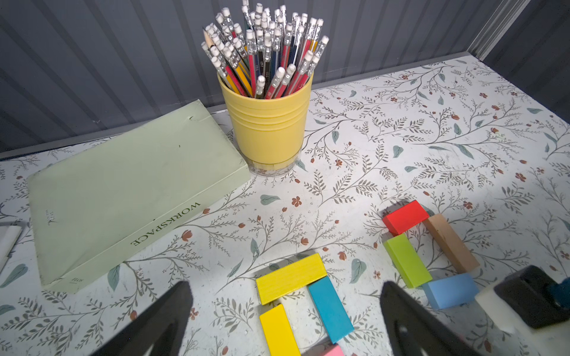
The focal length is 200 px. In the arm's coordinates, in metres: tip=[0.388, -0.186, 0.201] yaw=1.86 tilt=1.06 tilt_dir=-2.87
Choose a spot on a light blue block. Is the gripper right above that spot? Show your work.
Light blue block: at (335, 319)
Spot straight below the gripper: (280, 308)
Gap right in the image: about 0.065 m
Gap up in the image: about -0.010 m
Image right, in the arm's axes = (cos(yaw), sin(yaw)) = (cos(1.86), sin(1.86)) = (-0.285, 0.958)
Image up, in the arm's axes = (-sin(yaw), cos(yaw)) = (-0.958, -0.285)
Move = gap right * image right + gap up * image up = 0.065 * (-0.285, 0.958) + (-0.010) * (-0.958, -0.285) = (-0.009, 0.065) m
Target = tip + move = (0.388, -0.186) + (-0.009, 0.065) = (0.379, -0.121) m
Length of the move = sqrt((-0.009)^2 + 0.065^2) = 0.066 m
Lined up (within 0.02 m)? 0.066 >= 0.02, so no
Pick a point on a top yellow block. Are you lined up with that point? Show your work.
Top yellow block: at (291, 277)
Spot straight below the gripper: (280, 308)
Gap right in the image: about 0.014 m
Gap up in the image: about 0.032 m
Image right, in the arm's axes = (cos(yaw), sin(yaw)) = (cos(1.86), sin(1.86)) = (-0.285, 0.958)
Image up, in the arm's axes = (-sin(yaw), cos(yaw)) = (-0.958, -0.285)
Move = gap right * image right + gap up * image up = 0.014 * (-0.285, 0.958) + 0.032 * (-0.958, -0.285) = (-0.035, 0.004) m
Target = tip + move = (0.388, -0.186) + (-0.035, 0.004) = (0.353, -0.182) m
Length of the move = sqrt((-0.035)^2 + 0.004^2) = 0.035 m
Lined up (within 0.02 m)? 0.035 >= 0.02, so no
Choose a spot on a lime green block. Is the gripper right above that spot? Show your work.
Lime green block: at (414, 273)
Spot straight below the gripper: (280, 308)
Gap right in the image: about 0.174 m
Gap up in the image: about 0.037 m
Image right, in the arm's axes = (cos(yaw), sin(yaw)) = (cos(1.86), sin(1.86)) = (-0.285, 0.958)
Image up, in the arm's axes = (-sin(yaw), cos(yaw)) = (-0.958, -0.285)
Move = gap right * image right + gap up * image up = 0.174 * (-0.285, 0.958) + 0.037 * (-0.958, -0.285) = (-0.085, 0.156) m
Target = tip + move = (0.388, -0.186) + (-0.085, 0.156) = (0.303, -0.030) m
Length of the move = sqrt((-0.085)^2 + 0.156^2) = 0.178 m
Lined up (within 0.02 m)? 0.178 >= 0.02, so no
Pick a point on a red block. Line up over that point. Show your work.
Red block: at (410, 214)
Spot straight below the gripper: (280, 308)
Gap right in the image: about 0.194 m
Gap up in the image: about 0.113 m
Image right, in the arm's axes = (cos(yaw), sin(yaw)) = (cos(1.86), sin(1.86)) = (-0.285, 0.958)
Image up, in the arm's axes = (-sin(yaw), cos(yaw)) = (-0.958, -0.285)
Move = gap right * image right + gap up * image up = 0.194 * (-0.285, 0.958) + 0.113 * (-0.958, -0.285) = (-0.164, 0.154) m
Target = tip + move = (0.388, -0.186) + (-0.164, 0.154) = (0.224, -0.032) m
Length of the move = sqrt((-0.164)^2 + 0.154^2) = 0.225 m
Lined up to begin with (within 0.02 m)? 0.225 >= 0.02, so no
